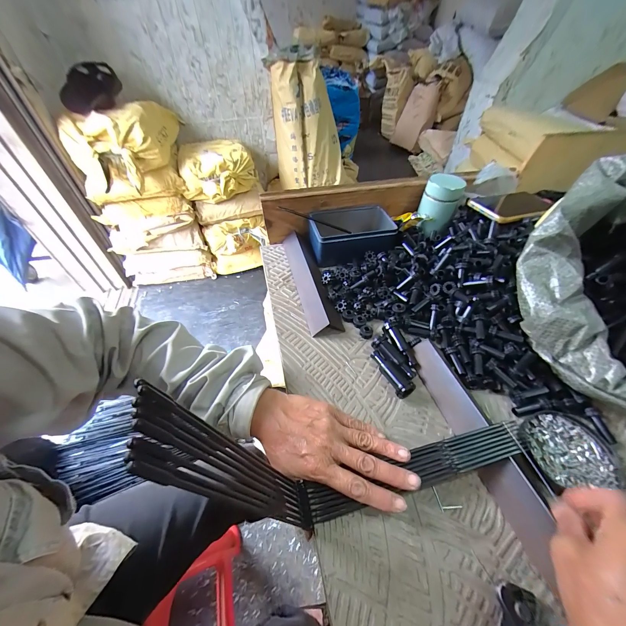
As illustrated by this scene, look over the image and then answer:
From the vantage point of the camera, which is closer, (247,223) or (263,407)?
(263,407)

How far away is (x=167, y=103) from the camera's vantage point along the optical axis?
1.715 meters

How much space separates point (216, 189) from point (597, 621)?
160.8 centimetres

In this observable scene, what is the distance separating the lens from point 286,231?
0.536 m

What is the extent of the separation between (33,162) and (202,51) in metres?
1.177

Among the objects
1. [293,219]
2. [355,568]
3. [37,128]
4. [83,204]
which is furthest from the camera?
[83,204]

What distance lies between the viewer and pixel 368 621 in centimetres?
20.1

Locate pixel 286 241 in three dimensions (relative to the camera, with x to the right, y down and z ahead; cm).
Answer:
(-5.2, -14.3, 52.9)

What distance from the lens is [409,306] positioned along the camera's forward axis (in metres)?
0.396

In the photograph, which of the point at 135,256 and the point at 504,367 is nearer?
the point at 504,367

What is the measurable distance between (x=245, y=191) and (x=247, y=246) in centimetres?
32.6

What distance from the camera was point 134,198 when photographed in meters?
1.392

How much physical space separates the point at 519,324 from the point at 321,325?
0.836 feet

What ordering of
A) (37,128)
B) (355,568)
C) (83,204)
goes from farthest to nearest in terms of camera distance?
(83,204), (37,128), (355,568)

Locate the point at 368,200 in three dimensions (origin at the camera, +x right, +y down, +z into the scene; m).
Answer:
(0.109, -0.218, 0.516)

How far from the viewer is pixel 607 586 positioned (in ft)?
0.503

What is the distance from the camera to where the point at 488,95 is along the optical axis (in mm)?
2014

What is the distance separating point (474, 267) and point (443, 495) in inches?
11.60

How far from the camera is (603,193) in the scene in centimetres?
30.9

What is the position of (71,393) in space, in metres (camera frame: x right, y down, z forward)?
(-0.208, 0.070, 0.228)

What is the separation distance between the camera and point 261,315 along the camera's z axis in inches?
60.98

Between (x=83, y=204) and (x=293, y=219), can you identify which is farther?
(x=83, y=204)

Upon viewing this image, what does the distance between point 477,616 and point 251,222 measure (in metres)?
1.774
